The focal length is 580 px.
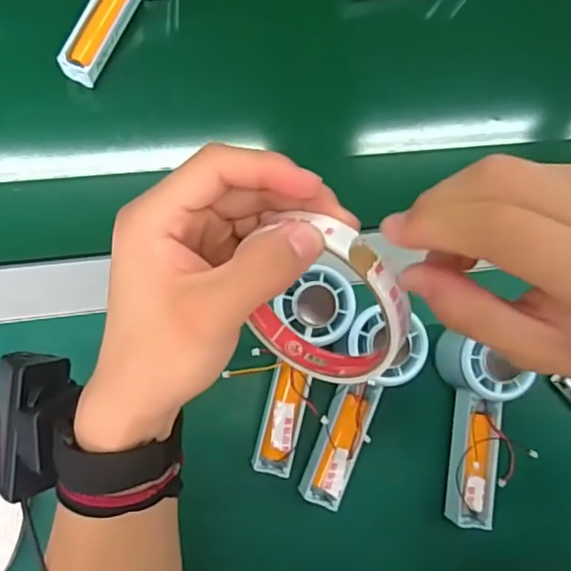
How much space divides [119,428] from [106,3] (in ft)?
1.19

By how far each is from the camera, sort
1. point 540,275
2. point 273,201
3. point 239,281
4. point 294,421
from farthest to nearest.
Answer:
point 294,421, point 273,201, point 239,281, point 540,275

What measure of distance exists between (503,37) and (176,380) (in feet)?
3.54

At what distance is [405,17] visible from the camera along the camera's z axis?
61.0 centimetres

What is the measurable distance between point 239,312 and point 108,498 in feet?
0.39

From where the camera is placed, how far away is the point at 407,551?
49.0 centimetres

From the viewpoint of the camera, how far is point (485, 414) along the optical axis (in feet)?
1.47

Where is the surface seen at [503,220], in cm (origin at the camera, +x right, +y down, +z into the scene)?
(7.2, -2.2, 19.8)

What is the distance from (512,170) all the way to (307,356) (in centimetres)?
13.5

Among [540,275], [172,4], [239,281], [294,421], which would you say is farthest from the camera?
[172,4]

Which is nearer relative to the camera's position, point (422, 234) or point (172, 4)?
point (422, 234)

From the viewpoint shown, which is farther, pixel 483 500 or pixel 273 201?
pixel 483 500

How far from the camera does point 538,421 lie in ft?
1.63

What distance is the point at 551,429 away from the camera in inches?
19.59

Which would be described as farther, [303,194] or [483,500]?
[483,500]

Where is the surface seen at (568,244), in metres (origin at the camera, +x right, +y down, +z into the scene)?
(0.090, -0.013, 0.190)

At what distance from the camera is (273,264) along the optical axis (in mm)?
226

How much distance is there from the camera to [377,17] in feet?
1.98

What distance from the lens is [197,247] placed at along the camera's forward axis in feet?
0.85

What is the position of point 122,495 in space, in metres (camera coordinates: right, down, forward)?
(-0.077, 0.099, 0.275)

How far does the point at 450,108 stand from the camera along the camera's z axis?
4.120ft

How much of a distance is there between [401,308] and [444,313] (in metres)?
0.02

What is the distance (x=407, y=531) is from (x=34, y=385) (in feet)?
1.12
